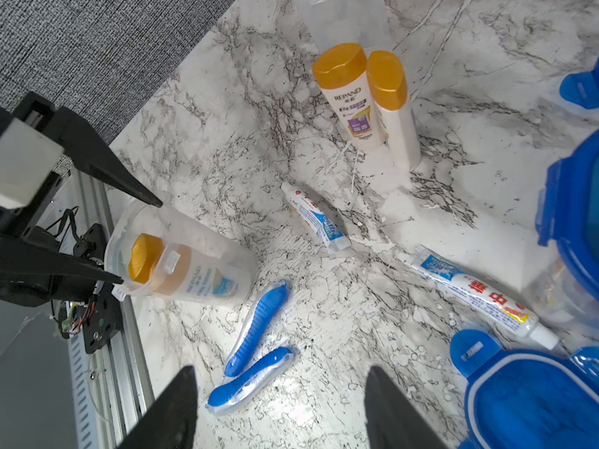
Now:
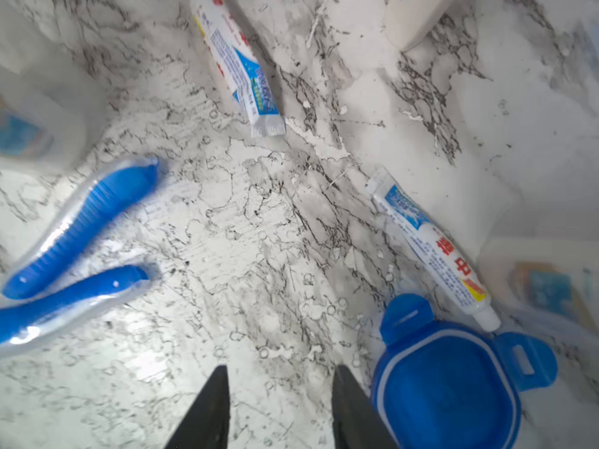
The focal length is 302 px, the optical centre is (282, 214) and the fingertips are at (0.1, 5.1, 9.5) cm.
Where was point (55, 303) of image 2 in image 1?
[248, 375]
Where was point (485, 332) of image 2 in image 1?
[552, 351]
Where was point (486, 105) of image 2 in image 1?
[486, 179]
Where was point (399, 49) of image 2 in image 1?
[408, 170]
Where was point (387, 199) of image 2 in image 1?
[423, 265]
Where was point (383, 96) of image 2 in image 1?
[406, 201]
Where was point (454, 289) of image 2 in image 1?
[500, 318]
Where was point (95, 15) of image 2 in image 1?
[247, 219]
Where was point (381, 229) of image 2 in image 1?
[434, 288]
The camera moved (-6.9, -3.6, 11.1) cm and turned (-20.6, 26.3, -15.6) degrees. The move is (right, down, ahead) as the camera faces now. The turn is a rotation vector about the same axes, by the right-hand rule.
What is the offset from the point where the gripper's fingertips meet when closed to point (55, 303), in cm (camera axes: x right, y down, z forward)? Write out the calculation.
Match in image 1: (248, 375)
Lens distortion: small, but non-square pixels can throw off triangulation
Estimated depth ≈ 16.8 cm
Right of the camera ≈ -12.6 cm
Down from the camera ≈ 4.6 cm
Offset = (right, down, depth) − fingertips = (-12.6, 4.6, 16.8) − (0.1, 5.1, 9.5) = (-12.7, -0.5, 7.3) cm
Between the fingers? no
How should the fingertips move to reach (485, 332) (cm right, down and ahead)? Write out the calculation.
Match in image 1: (552, 351)
Lens distortion: small
Without the rotation = (552, 351) rotated by (20.6, -26.3, 15.6) degrees = (334, 251)
Parallax in x = 334 − 485 = -151 px
Pixels from centre = 334 − 282 = 52 px
Depth = (focal length × move right − pixels from centre × move ahead) ÷ parallax = (302 × (-6.9) − 52 × 11.1) ÷ (-151) = (-2083.8 − 577.2) ÷ (-151) = -2661 ÷ (-151) = 17.6 cm
Right of the camera ≈ 11.9 cm
Down from the camera ≈ 6.5 cm
Offset = (right, down, depth) − fingertips = (11.9, 6.5, 17.6) − (0.1, 5.1, 9.5) = (11.8, 1.4, 8.1) cm
Between the fingers? no
